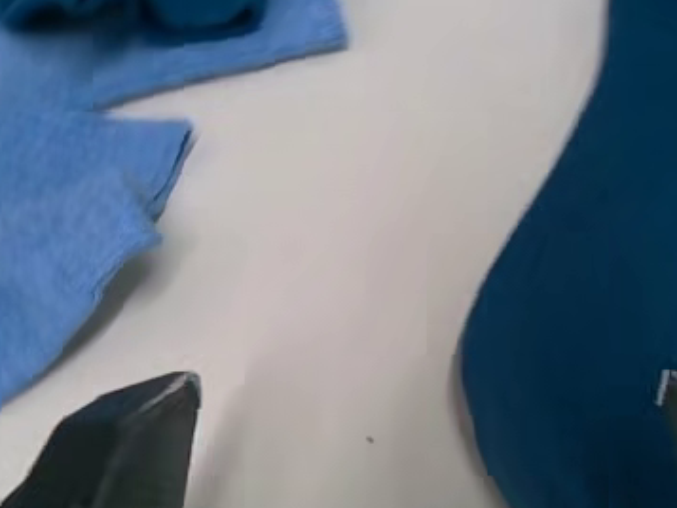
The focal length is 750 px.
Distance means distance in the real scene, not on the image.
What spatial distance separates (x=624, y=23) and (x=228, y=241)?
11.9 centimetres

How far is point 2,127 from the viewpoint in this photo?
0.679 ft

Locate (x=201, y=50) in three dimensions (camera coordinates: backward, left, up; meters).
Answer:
(-0.217, 0.038, 0.057)

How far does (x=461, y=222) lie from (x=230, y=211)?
5.4cm

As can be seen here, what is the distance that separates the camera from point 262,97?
20.6 cm

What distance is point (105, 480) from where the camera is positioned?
6.8 cm

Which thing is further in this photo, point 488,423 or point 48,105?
point 48,105

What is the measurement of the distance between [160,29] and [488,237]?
0.120 m

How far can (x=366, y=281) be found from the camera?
0.157 metres

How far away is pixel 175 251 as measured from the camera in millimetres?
172

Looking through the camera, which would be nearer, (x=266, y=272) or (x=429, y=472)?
(x=429, y=472)

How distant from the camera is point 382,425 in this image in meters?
0.134

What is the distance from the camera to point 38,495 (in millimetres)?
67

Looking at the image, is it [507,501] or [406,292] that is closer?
[507,501]

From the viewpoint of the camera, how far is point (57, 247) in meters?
0.163

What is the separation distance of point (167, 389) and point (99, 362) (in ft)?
0.217

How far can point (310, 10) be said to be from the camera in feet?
0.712

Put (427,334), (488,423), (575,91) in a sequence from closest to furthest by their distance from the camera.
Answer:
(488,423) → (427,334) → (575,91)

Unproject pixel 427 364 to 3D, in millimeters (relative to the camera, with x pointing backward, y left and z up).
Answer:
(-141, -17, -21)

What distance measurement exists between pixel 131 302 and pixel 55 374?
22mm

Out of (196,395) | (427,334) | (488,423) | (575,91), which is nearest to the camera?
(196,395)

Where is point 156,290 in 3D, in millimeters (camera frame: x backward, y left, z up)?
(-164, 39, -8)

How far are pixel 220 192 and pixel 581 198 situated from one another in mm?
83
